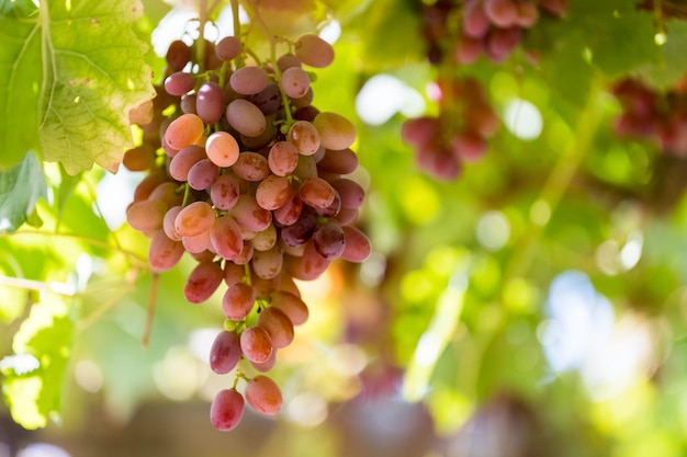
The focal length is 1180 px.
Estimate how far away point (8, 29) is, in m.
0.59
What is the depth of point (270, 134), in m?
0.59
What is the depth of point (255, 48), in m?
0.66
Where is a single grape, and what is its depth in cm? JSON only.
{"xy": [226, 237], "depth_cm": 56.7}
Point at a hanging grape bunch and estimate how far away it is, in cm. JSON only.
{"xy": [246, 198], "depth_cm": 57.7}
